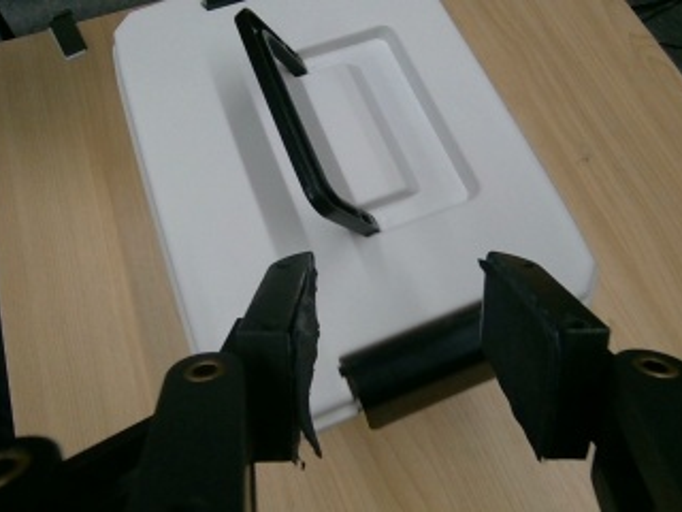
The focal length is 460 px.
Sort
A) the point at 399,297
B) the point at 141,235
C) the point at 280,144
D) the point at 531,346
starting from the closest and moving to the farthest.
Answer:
the point at 531,346 < the point at 399,297 < the point at 280,144 < the point at 141,235

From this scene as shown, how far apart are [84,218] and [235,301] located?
9.52 inches

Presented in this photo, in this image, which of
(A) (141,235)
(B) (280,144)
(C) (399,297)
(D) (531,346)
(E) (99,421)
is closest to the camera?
(D) (531,346)

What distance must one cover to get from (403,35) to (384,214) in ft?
0.35

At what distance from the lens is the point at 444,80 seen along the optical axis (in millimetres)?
237

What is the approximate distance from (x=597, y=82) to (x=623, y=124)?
0.05 meters

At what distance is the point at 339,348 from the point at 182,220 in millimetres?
94

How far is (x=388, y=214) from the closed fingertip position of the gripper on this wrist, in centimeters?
11.0

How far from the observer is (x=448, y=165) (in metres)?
0.23

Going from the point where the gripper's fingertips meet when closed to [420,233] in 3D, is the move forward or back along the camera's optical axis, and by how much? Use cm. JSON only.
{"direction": "forward", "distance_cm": 9.8}

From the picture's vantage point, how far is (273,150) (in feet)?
0.75

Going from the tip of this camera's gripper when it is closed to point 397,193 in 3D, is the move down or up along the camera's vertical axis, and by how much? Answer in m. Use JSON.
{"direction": "up", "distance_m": 0.039}

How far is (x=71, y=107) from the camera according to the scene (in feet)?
1.37

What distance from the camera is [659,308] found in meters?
0.33

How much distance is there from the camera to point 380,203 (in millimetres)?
220

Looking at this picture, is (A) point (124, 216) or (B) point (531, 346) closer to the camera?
(B) point (531, 346)

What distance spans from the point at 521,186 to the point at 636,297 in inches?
7.65

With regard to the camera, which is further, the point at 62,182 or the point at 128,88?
the point at 62,182

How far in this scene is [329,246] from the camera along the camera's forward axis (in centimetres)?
20.9

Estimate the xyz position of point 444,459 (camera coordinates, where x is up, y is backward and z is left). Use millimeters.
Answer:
(-135, -302, -69)

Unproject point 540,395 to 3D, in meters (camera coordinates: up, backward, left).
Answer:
(-0.023, -0.074, -0.033)

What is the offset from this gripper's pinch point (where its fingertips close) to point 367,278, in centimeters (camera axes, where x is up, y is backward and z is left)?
(-0.1, -9.1, 0.2)

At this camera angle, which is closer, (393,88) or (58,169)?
(393,88)

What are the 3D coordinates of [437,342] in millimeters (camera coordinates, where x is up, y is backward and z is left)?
(-36, -191, -41)

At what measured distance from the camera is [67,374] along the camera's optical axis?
0.33 m

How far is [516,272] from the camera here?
89 millimetres

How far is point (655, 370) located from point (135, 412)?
1.078ft
